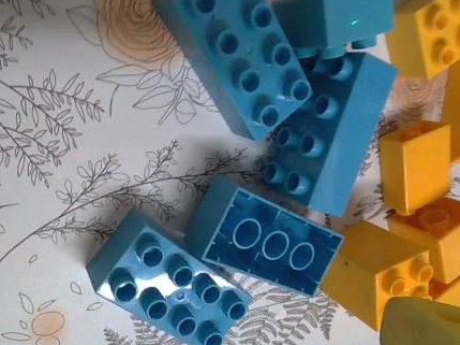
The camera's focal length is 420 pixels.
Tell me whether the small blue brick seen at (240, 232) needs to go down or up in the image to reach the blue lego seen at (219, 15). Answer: up
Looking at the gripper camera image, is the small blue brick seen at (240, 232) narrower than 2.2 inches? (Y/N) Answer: Y
